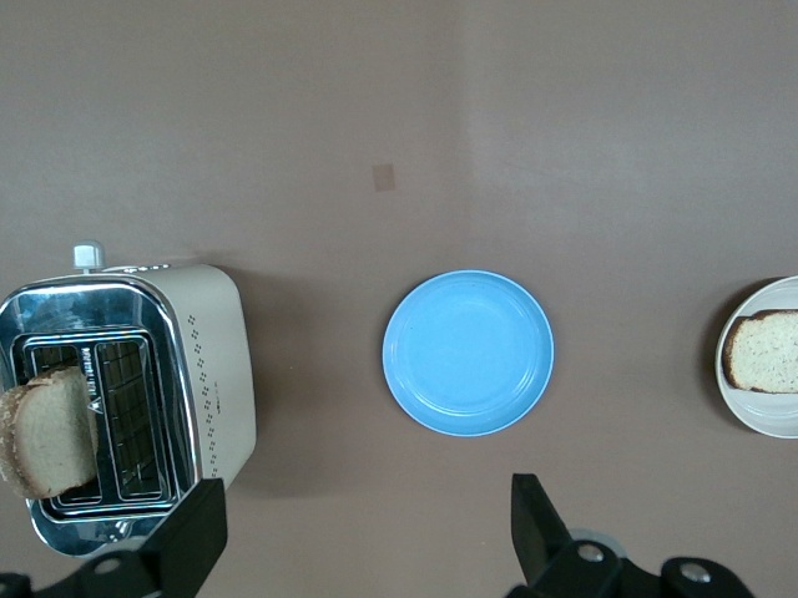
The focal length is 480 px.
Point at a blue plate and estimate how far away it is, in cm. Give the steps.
Pixel: (469, 343)
Endpoints: (383, 353), (552, 353)
Span in pixels = 552 − 383 = 169 px
Physical span ≈ 19.8 cm
Depth = focal length × physical span ÷ span in pixels = 480 × 19.8 ÷ 169 = 56.2 cm
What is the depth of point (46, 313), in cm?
38.8
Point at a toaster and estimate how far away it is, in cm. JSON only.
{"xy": [153, 335], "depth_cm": 39.2}
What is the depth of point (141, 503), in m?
0.416
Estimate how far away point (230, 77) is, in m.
0.535
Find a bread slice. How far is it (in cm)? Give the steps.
Pixel: (761, 348)
Endpoints: (759, 312), (759, 391)
Span in pixels = 391 − 312 = 79 px
Physical span ≈ 9.6 cm
Depth = focal length × physical span ÷ span in pixels = 480 × 9.6 ÷ 79 = 58.3 cm
